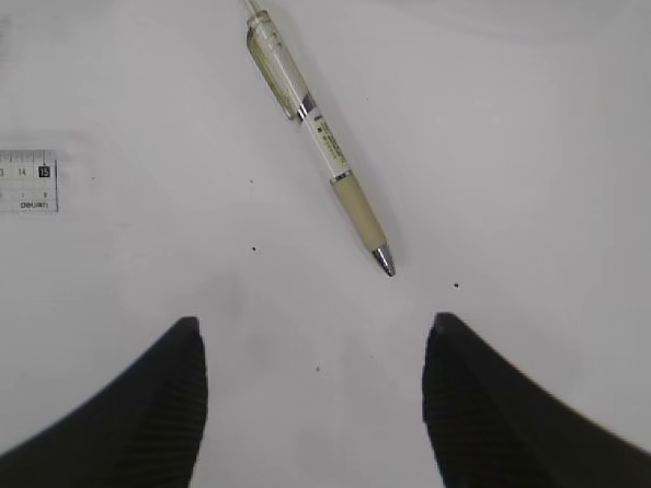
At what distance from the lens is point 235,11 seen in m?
0.25

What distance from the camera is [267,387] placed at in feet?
0.90

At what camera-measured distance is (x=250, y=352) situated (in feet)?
0.89

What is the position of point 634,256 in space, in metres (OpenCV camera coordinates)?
(0.152, 0.006, 0.270)

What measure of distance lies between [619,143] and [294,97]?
159mm

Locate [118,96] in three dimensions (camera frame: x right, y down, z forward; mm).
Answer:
(-99, -70, 254)

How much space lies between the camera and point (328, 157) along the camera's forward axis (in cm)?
25.0

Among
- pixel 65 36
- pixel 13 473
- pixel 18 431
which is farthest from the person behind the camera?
pixel 18 431

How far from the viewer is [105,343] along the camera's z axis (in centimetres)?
26.9

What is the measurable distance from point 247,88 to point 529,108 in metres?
0.14

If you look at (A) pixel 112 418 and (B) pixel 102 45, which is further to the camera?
(B) pixel 102 45

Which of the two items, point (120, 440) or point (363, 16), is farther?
point (363, 16)

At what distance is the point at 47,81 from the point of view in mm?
252

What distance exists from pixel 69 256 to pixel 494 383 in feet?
0.76

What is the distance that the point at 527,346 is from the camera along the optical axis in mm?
274

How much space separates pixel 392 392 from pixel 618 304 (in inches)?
4.73

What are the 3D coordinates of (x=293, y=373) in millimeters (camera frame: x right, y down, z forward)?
(-16, 65, 273)

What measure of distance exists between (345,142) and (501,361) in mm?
178

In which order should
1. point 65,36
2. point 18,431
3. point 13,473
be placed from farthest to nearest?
point 18,431, point 65,36, point 13,473

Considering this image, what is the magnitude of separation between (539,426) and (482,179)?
20.0cm

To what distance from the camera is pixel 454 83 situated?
0.26m

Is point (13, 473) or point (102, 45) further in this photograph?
point (102, 45)

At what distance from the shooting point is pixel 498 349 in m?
0.27
